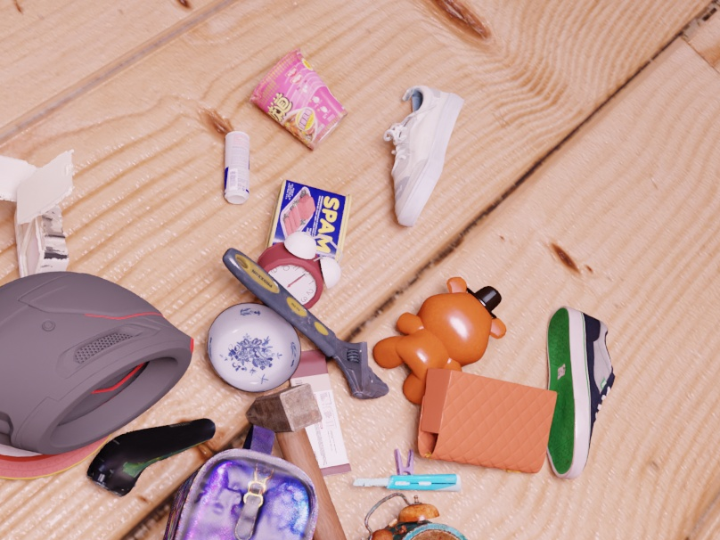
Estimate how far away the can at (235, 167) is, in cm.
107.8
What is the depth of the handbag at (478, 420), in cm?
100.8
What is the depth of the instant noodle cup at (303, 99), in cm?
110.9
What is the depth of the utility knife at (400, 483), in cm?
98.3
